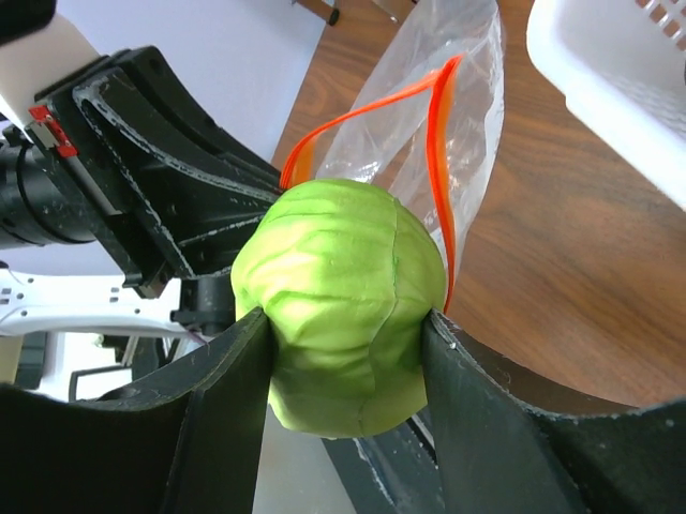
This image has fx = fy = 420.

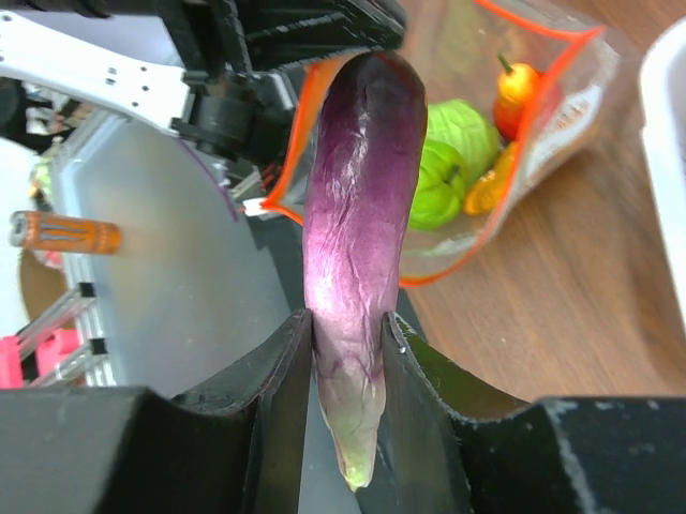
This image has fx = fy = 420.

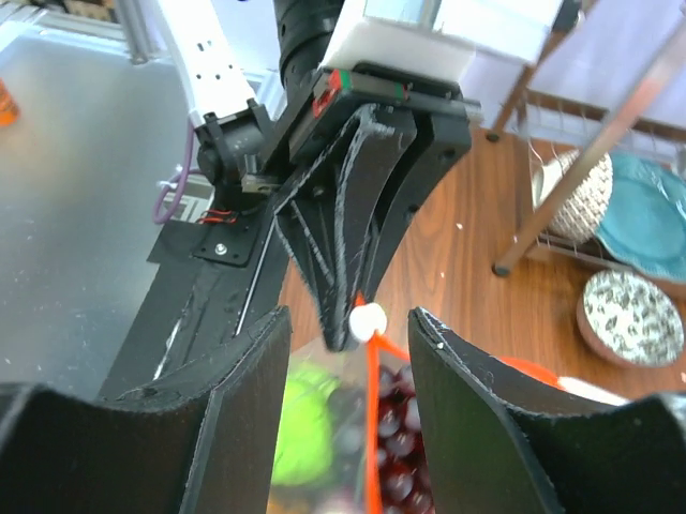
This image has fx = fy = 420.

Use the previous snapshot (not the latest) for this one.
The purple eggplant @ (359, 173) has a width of 3.3 centimeters.
